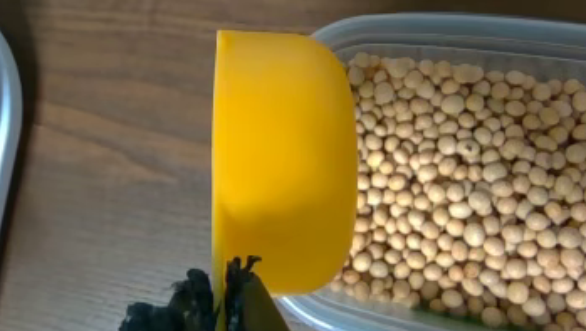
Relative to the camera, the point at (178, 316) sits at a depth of 8.3cm.
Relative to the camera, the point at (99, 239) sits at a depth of 28.5cm.
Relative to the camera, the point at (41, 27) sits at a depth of 29.7cm.
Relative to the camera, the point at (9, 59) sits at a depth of 28.0cm.
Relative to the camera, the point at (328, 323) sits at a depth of 19.9cm.
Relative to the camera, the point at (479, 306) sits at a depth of 21.0cm.
